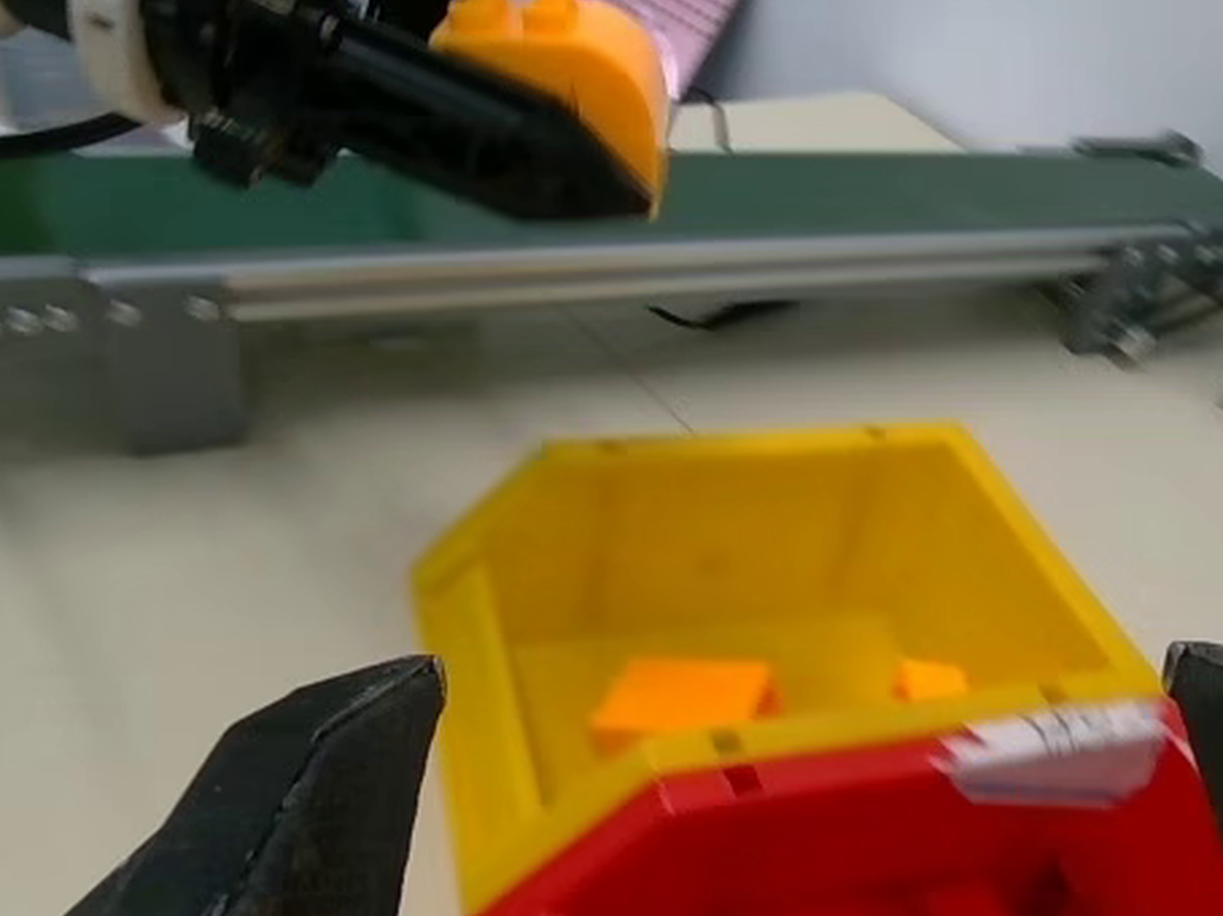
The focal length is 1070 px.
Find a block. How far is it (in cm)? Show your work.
Pixel: (664, 696)
Edge pixels: (596, 712), (772, 671)
Size in pixels = sqrt((772 - 596)^2 + (712 - 671)^2) = 181 px
True size ≈ 5.3 cm
Depth = focal length * true size / size in pixels = 1070 * 5.3 / 181 = 31.3 cm
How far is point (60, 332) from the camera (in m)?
0.337
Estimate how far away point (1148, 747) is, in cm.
25.7
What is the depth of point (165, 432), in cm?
37.5
